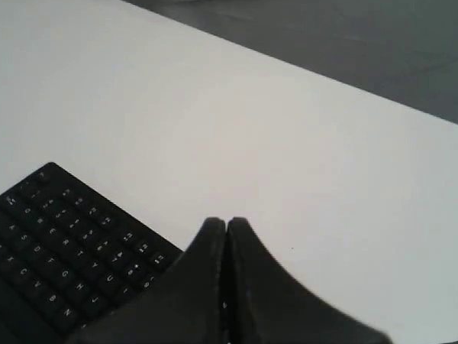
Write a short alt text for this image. Dark gripper fingers over a white table with a black keyboard at one side.
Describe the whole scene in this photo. A black keyboard sits at the lower left of a plain white tabletop, most of which is empty. Dark gripper fingers reach in from the bottom of the frame. Beyond the table's far edge is a dark grey area.
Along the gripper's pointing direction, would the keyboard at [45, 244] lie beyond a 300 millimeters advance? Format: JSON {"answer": false}
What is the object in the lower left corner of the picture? A black keyboard
